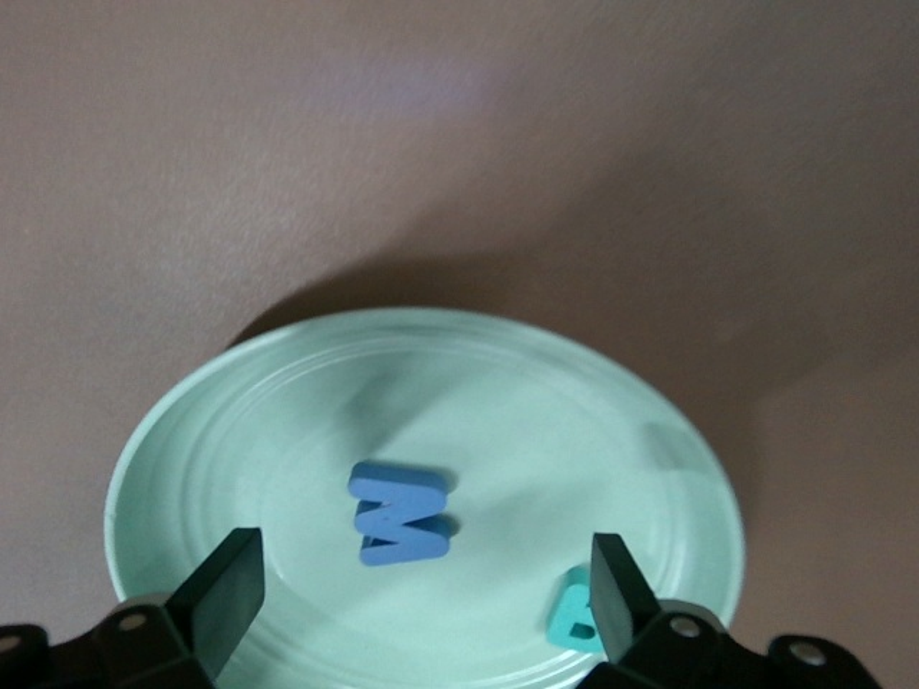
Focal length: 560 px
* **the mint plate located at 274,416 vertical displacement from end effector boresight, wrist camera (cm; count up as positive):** 4
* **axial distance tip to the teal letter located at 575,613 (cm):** 3
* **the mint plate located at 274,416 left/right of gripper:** left
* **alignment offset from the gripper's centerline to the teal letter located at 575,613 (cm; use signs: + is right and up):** 5, -4
